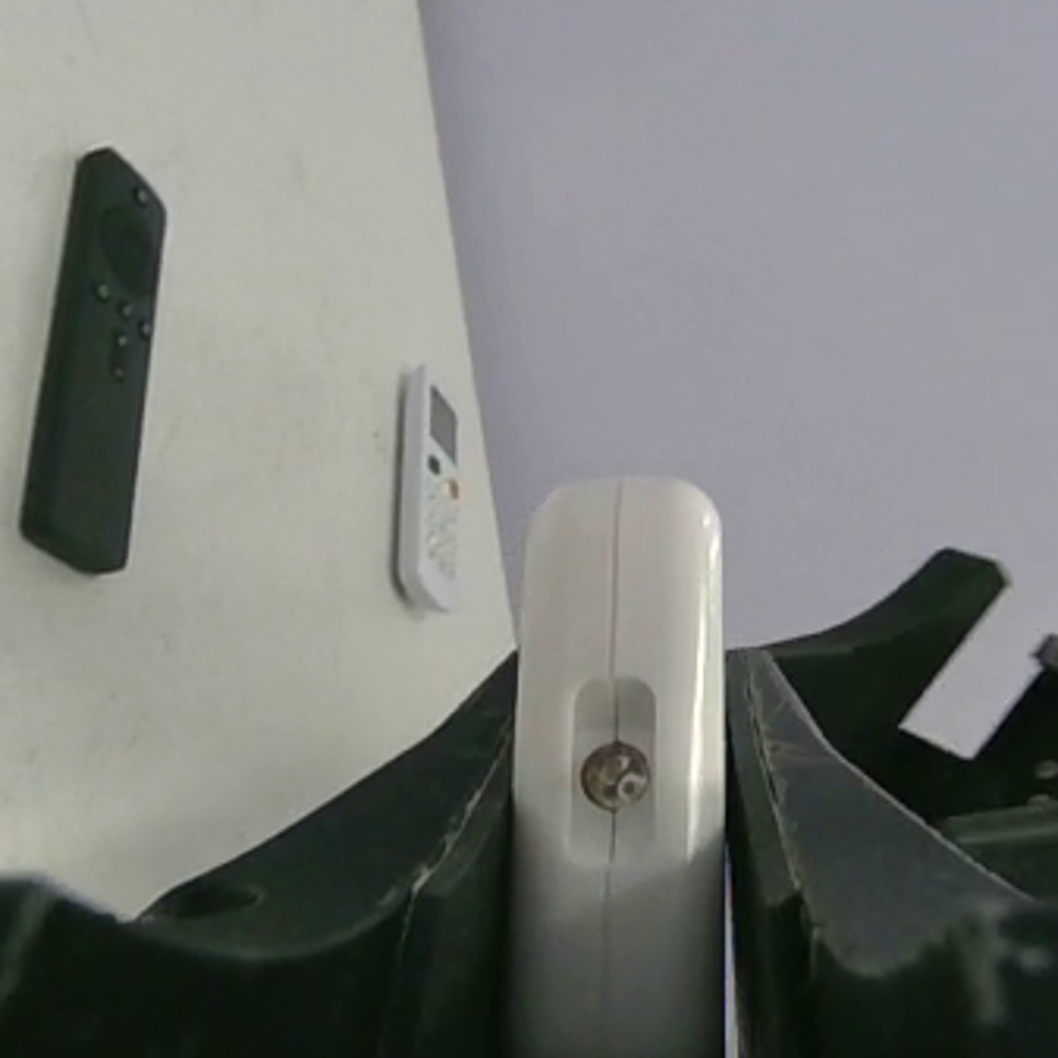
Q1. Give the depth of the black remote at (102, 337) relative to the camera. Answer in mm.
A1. 404 mm

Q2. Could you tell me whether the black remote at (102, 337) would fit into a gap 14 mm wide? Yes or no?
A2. no

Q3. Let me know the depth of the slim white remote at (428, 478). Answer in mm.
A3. 667 mm

